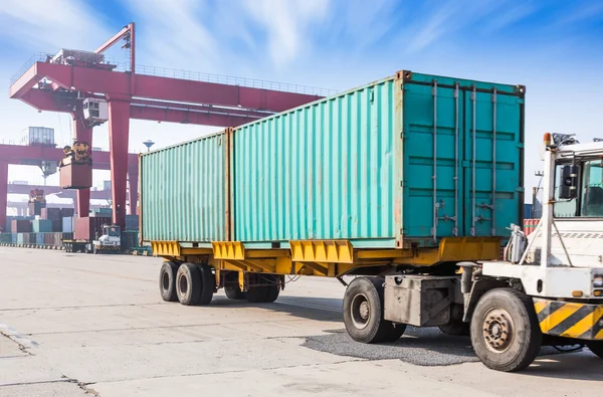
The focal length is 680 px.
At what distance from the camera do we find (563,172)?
695cm

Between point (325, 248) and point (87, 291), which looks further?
point (87, 291)

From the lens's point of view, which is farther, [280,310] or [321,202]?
[280,310]

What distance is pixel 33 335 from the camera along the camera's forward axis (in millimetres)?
10680

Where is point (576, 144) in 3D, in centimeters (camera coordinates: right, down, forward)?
(306, -60, 753)

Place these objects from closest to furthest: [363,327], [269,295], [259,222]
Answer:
[363,327]
[259,222]
[269,295]

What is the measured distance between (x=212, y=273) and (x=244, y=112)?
38.3 metres

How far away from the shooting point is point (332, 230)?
10906mm

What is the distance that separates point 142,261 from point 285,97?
773 inches

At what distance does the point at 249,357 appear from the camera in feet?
28.6

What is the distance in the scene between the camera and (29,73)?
46281 millimetres

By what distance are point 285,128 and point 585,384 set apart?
6789mm

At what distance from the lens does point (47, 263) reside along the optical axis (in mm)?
34500

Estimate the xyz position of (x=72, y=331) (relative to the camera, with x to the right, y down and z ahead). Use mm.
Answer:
(-3760, 2182, 11133)

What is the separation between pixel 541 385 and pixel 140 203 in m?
13.7

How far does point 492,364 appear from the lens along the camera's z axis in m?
7.84

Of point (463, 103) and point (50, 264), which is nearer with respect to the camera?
point (463, 103)

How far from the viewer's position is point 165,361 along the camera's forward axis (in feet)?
27.6

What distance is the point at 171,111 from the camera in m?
51.6

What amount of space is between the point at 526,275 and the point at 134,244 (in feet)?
152

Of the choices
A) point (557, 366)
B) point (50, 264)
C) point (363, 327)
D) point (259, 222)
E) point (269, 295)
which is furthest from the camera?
point (50, 264)

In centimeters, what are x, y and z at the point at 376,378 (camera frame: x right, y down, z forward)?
(82, 197, 742)

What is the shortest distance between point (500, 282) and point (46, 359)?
5.77 meters
